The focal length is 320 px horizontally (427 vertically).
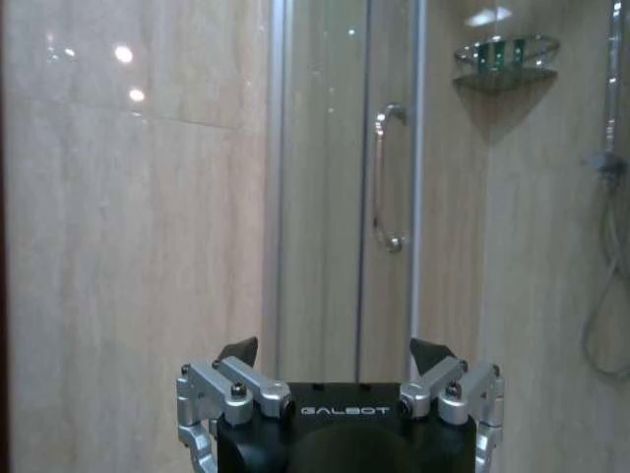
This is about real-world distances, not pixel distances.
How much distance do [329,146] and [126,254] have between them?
0.522 m

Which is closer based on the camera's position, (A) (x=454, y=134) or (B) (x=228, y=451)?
(B) (x=228, y=451)

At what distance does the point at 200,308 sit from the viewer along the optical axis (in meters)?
0.748

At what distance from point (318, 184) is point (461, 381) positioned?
0.745m

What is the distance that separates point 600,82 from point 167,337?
1.241m

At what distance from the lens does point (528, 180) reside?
1.057m

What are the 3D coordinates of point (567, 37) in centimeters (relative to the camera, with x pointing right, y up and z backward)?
(75.3, 45.7, -96.7)

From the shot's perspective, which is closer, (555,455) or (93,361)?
(93,361)

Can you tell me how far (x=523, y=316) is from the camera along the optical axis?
3.469 ft

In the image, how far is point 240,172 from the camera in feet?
2.544

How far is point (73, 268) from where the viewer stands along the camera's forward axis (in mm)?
638

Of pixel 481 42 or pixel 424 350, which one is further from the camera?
pixel 481 42

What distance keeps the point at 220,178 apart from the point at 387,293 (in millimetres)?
558

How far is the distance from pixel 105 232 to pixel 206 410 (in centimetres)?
65.0

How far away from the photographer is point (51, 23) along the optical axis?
609mm

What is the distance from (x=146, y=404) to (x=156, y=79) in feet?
1.754

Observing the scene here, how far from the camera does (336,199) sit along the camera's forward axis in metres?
0.902

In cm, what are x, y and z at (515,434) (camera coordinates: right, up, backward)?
(66.1, -48.8, -106.8)

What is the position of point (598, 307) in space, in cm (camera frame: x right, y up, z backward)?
(77.2, -14.1, -88.0)

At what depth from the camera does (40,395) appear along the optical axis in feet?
2.054

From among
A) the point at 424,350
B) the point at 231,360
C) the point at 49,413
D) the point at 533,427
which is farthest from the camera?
the point at 533,427

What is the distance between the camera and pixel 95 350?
2.169 feet

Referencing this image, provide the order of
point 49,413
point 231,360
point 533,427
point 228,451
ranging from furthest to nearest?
1. point 533,427
2. point 49,413
3. point 231,360
4. point 228,451
